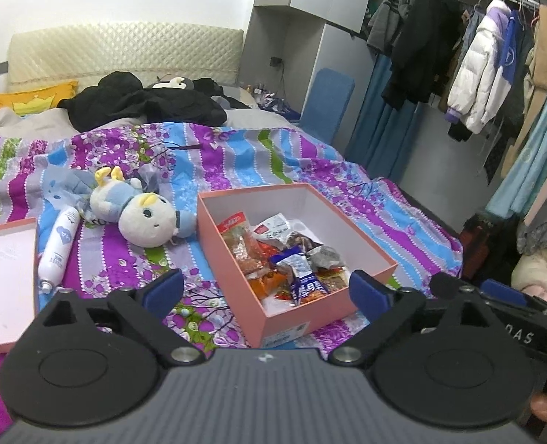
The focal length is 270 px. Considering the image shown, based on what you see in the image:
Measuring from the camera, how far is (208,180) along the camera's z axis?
0.847 meters

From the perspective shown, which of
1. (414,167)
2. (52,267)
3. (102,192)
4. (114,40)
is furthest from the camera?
(414,167)

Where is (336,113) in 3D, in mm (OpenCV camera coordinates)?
(455, -771, 1816)

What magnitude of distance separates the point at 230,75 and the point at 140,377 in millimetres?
2290

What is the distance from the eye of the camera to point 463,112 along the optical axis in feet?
3.220

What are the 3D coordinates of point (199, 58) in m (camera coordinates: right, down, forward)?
(-0.553, -1.230, 1.745)

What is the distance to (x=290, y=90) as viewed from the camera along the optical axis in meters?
2.126

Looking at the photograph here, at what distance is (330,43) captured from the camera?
1768 millimetres

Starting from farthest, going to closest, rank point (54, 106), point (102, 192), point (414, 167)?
point (414, 167), point (54, 106), point (102, 192)

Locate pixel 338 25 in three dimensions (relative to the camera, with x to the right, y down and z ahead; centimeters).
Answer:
(51.7, -151.8, 169.1)

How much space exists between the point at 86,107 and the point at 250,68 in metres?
1.583

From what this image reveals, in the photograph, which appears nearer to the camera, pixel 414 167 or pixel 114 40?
pixel 114 40

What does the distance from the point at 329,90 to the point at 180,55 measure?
3.728 feet

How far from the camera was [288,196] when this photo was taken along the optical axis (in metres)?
0.724

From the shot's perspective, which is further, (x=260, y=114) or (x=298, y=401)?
(x=260, y=114)

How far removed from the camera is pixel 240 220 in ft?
1.898

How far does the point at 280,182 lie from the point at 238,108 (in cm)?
82.1

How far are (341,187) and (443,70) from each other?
116.3cm

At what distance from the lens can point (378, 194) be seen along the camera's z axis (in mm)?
979

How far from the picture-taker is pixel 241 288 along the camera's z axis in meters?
0.427

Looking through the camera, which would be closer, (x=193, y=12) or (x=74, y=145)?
(x=74, y=145)

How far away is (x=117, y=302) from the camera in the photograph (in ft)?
0.265

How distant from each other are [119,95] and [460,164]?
240.0cm
